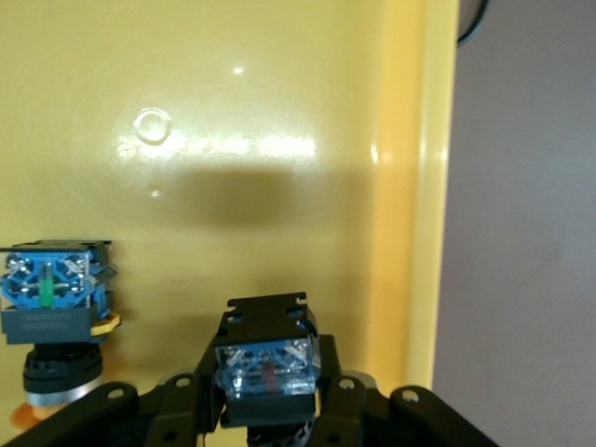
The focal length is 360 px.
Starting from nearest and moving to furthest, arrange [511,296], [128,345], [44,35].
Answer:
[44,35]
[128,345]
[511,296]

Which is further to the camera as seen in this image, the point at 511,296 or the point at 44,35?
the point at 511,296

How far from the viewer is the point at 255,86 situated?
0.171 meters

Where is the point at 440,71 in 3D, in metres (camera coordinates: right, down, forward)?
(0.063, -0.069, 0.160)

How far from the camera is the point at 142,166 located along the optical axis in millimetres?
168

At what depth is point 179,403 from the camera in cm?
10.6

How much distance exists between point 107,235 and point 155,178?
0.035m

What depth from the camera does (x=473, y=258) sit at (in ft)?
0.667

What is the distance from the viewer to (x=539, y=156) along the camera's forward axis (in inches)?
7.94

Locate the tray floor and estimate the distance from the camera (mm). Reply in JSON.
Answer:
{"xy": [278, 139], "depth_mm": 176}

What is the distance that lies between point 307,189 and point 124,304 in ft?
0.350

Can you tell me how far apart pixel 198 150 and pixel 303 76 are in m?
0.062

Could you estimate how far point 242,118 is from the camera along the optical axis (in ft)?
0.565

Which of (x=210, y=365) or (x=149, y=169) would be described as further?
(x=149, y=169)

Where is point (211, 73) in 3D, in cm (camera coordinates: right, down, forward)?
(-4.1, -7.1, 16.7)

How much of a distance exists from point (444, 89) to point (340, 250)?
0.297 ft

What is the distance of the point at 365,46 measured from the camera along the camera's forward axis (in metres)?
0.177

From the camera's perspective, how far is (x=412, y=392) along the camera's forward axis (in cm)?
10.8
